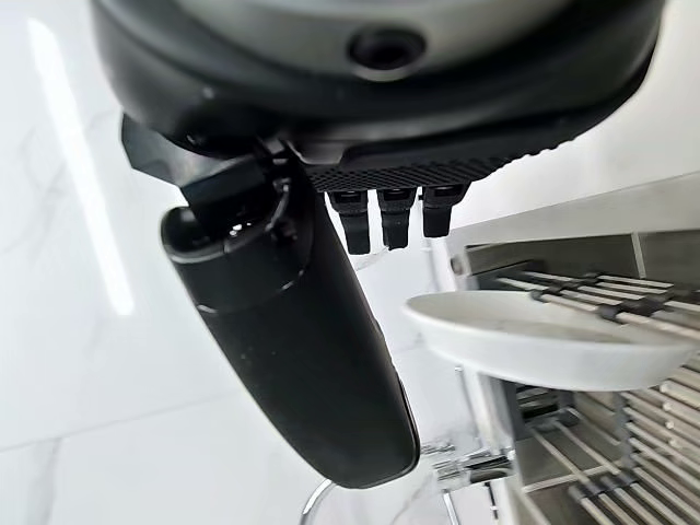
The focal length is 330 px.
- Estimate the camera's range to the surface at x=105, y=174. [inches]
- About 19.2 in.
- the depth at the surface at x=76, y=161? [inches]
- That's 19.0 in.
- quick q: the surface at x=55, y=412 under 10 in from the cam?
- no
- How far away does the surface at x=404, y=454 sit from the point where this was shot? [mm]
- About 88 mm from the camera.
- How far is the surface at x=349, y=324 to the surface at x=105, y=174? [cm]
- Straight line: 57.1 cm.
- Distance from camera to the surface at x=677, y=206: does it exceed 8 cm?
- yes
